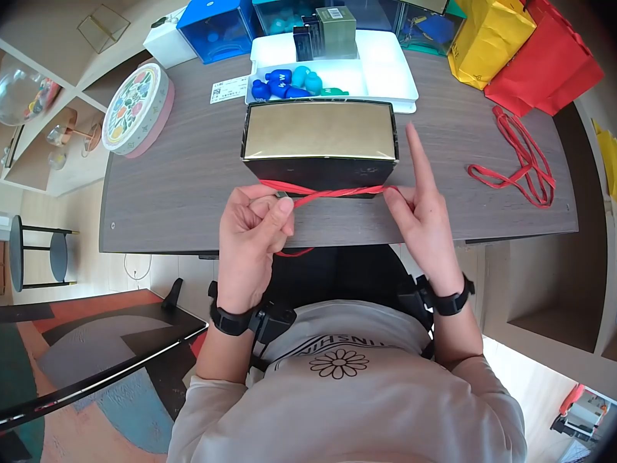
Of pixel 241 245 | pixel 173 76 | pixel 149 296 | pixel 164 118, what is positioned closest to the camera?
pixel 241 245

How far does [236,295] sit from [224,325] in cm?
4.6

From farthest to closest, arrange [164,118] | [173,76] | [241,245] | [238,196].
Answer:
[173,76]
[164,118]
[238,196]
[241,245]

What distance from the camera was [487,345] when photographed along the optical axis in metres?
0.877

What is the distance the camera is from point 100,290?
1.006 meters

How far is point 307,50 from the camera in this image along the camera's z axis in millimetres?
290

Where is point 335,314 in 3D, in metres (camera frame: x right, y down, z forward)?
(0.042, 0.126, 0.346)

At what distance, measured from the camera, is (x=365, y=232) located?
1.005 feet

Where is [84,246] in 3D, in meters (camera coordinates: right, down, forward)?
(-1.577, 0.094, 1.110)

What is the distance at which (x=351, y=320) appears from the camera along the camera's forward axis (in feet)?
1.093

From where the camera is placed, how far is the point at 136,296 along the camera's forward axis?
901mm

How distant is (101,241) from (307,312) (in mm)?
444

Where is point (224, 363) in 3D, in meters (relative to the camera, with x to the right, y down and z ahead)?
(-0.112, 0.178, 0.269)

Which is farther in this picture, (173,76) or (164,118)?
(173,76)

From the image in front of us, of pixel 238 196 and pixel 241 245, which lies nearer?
pixel 241 245

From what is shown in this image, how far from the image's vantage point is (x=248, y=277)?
22.1 centimetres

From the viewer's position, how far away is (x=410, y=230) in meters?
0.225

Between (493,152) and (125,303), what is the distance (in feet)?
4.402

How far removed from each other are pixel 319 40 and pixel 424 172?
0.923ft

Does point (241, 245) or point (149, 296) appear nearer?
point (241, 245)

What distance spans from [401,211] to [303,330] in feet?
0.737

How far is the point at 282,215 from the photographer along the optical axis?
0.755 ft

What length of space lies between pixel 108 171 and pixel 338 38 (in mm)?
517
